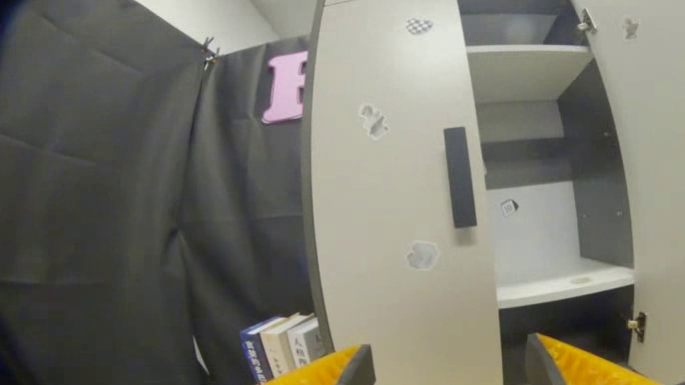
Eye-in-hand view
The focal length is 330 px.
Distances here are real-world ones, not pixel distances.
Q1. Work out how far the point at (237,194) is from the point at (218,21).
A1. 148.2 centimetres.

Q2. what depth is the point at (517,304) at
A2. 37.4 centimetres.

Q3. What is the depth value of the point at (603,122)?
A3. 40.0 centimetres.

Q4. Tell me the distance between the camera and the point at (548,17).
A4. 48.7 centimetres.

Q5. In this image, which is closer: the point at (237,194) or the point at (347,88)?
A5. The point at (347,88).

